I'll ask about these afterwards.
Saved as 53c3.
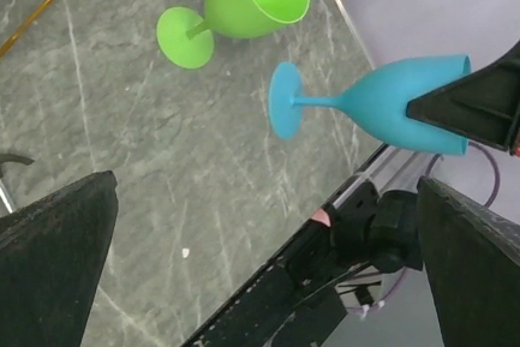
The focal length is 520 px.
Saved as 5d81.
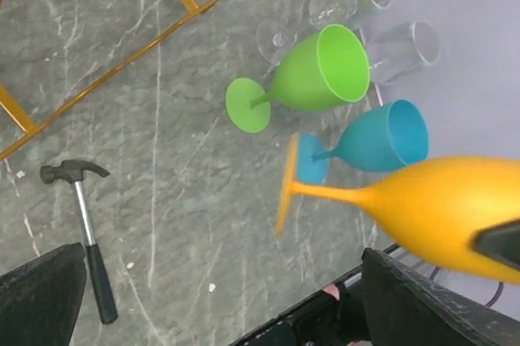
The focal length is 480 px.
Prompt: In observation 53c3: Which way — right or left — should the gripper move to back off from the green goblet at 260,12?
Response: right

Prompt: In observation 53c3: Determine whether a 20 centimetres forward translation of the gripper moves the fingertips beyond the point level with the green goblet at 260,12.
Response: nope

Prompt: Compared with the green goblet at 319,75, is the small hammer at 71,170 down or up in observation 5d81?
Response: down

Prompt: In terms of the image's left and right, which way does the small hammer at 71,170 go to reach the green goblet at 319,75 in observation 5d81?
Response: right

